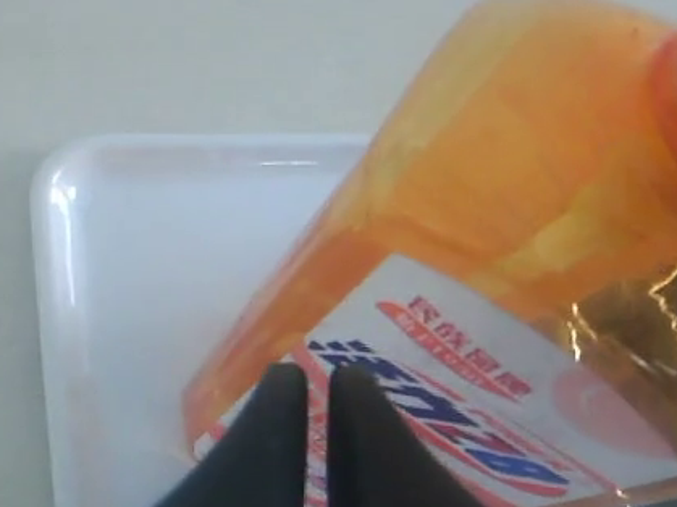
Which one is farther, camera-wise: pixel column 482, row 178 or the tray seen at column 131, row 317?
the tray seen at column 131, row 317

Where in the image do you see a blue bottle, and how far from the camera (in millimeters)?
not in the image

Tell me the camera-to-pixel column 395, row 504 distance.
approx. 79 millimetres

